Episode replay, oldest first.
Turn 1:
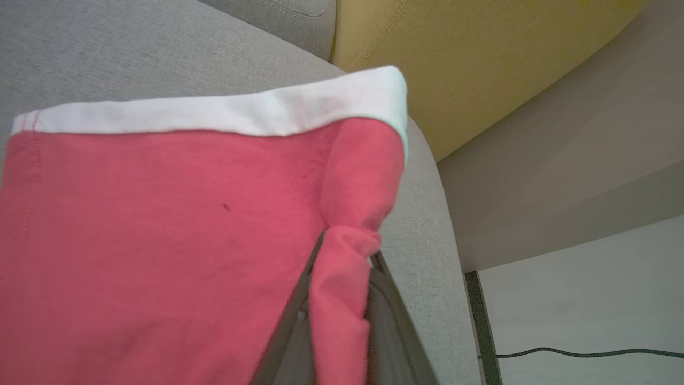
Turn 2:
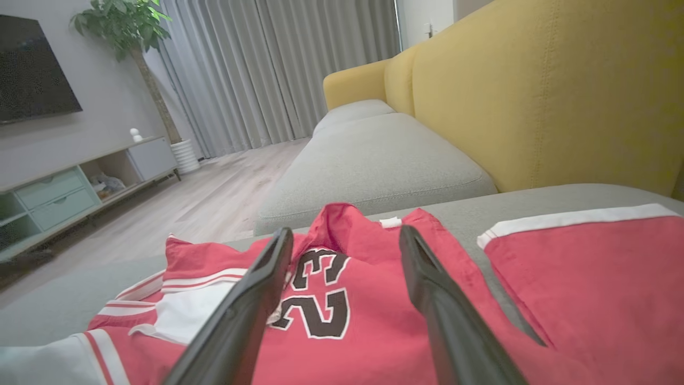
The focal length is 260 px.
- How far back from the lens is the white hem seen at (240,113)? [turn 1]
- about 19.7 cm
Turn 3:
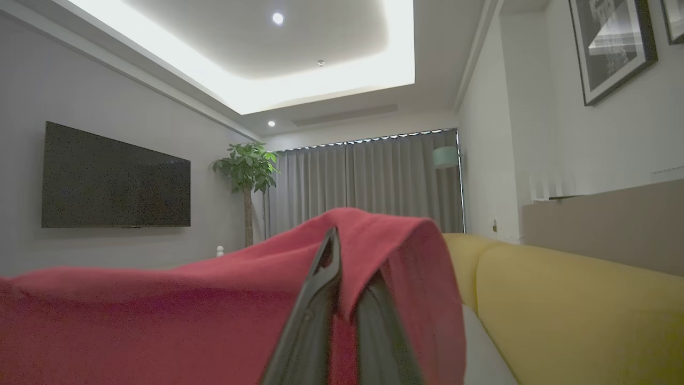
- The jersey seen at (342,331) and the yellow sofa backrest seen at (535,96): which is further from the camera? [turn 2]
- the yellow sofa backrest
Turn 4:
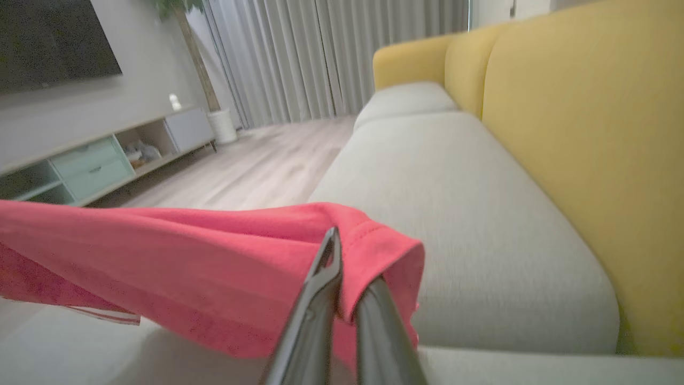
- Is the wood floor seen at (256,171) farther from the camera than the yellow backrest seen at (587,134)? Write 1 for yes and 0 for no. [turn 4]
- 1
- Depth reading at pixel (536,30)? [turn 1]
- about 32.6 cm
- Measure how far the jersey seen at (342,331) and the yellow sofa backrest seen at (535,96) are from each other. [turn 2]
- about 50.4 cm
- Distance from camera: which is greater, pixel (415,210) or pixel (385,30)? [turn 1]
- pixel (385,30)
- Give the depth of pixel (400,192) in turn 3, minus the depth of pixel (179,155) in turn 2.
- 70.5 cm
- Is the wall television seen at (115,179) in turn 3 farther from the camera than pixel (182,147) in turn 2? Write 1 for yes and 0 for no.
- 0
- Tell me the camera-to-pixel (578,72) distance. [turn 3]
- about 133.3 cm
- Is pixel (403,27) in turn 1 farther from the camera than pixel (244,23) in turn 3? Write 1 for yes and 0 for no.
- 0
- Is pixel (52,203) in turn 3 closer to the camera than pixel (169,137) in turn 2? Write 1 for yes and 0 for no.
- 1
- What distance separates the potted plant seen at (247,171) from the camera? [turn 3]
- about 331.8 cm
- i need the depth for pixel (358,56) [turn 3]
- about 268.7 cm
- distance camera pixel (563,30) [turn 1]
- about 32.7 cm
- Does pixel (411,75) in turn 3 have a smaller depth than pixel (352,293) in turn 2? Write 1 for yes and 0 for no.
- 0
